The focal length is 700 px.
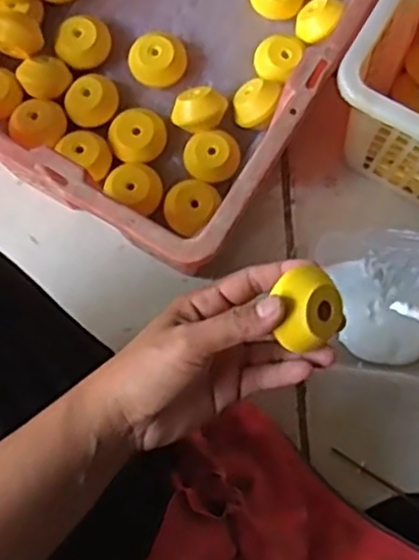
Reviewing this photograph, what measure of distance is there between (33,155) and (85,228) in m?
0.165

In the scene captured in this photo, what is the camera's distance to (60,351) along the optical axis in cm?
42.1

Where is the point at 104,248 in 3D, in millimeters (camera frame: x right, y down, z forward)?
(-91, -28, 606)

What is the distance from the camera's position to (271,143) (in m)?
0.446

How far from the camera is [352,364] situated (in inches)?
22.94

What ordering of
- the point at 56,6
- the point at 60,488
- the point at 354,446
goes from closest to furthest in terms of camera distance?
1. the point at 60,488
2. the point at 354,446
3. the point at 56,6

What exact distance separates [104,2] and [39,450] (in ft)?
1.446

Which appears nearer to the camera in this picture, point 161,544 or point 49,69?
point 161,544

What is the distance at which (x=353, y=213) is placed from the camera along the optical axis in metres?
0.624

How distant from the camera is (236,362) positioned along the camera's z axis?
427mm

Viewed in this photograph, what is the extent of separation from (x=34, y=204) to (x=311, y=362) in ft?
1.034

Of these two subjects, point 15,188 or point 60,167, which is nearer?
point 60,167

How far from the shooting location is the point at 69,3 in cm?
64.0

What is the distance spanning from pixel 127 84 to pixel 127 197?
0.122 meters

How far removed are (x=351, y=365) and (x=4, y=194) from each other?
0.335 m

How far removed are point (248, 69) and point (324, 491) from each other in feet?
1.215

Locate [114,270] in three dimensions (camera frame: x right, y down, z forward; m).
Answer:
(-0.083, -0.008, 0.608)

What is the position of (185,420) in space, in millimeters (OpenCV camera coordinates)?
(-14, 82, 413)

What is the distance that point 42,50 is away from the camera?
24.13 inches

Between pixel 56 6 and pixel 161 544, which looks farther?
pixel 56 6

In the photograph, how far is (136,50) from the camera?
0.606m

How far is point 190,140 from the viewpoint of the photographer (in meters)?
0.593

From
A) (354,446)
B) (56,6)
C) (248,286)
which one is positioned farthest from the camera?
(56,6)
